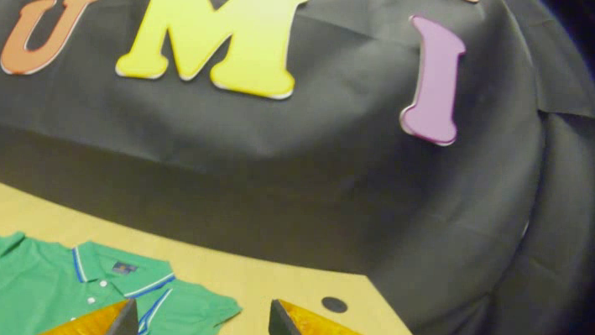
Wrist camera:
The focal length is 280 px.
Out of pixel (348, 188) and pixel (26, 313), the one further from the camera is pixel (348, 188).
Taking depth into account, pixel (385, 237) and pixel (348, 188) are 156 mm apart.
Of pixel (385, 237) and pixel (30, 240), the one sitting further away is pixel (385, 237).
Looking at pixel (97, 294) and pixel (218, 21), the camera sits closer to pixel (97, 294).
